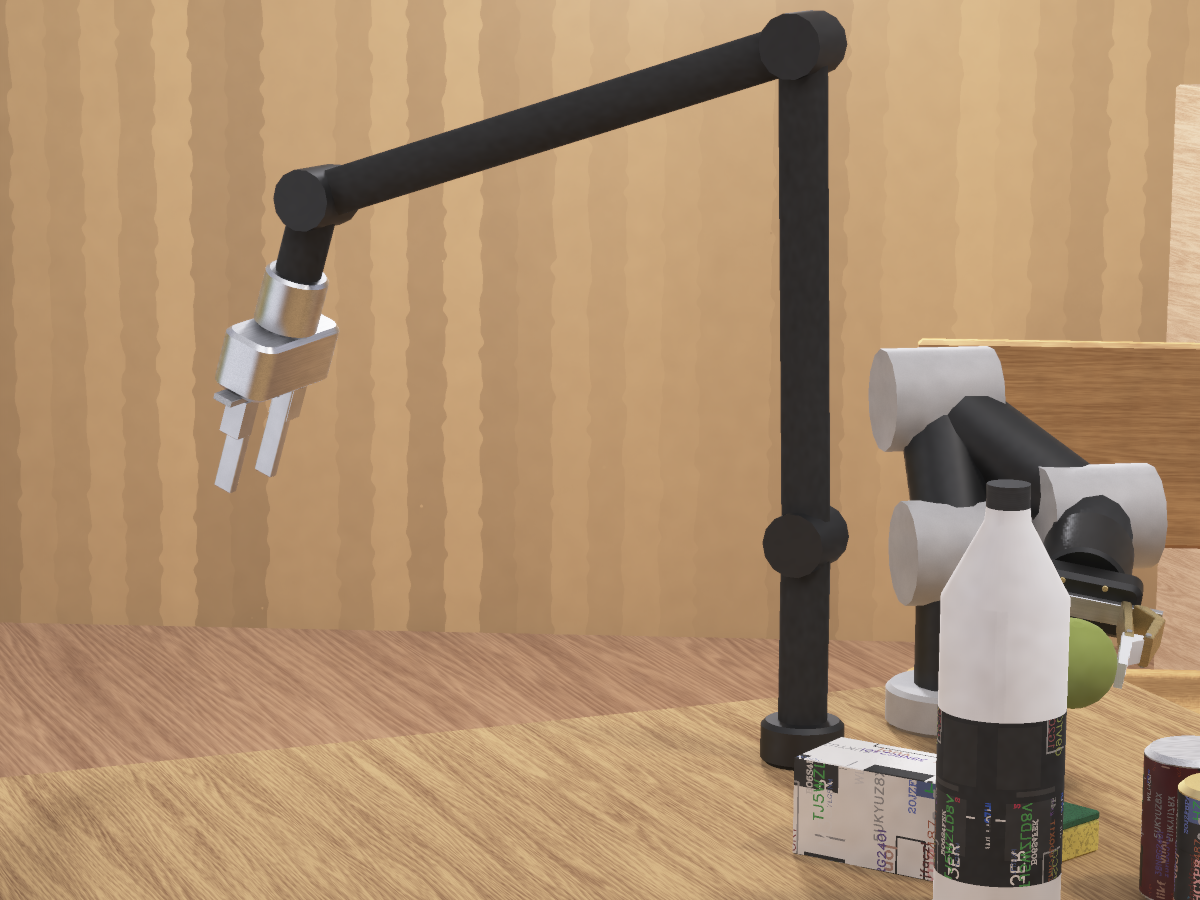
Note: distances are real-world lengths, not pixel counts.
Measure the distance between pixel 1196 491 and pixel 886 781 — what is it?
1569mm

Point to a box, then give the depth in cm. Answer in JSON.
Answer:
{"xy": [866, 806], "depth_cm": 245.0}

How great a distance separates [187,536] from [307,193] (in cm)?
333.6

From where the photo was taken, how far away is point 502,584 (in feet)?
19.851

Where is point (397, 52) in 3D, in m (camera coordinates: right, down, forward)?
(-0.354, -0.695, 5.887)

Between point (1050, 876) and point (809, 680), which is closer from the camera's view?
point (1050, 876)

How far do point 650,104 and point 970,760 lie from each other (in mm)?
660

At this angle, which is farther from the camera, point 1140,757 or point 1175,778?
point 1140,757

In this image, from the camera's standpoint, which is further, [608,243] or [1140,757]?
[608,243]

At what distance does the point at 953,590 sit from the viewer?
2.280 metres

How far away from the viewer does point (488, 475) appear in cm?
601.6

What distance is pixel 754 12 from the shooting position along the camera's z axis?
583.7 centimetres

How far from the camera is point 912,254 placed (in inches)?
232.18

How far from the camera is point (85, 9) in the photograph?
5906 mm

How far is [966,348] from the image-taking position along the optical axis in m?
2.873

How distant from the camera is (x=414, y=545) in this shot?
6.047 m

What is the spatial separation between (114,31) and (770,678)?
1612 millimetres

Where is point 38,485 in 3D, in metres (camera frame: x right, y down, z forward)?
(-1.012, 0.064, 6.069)
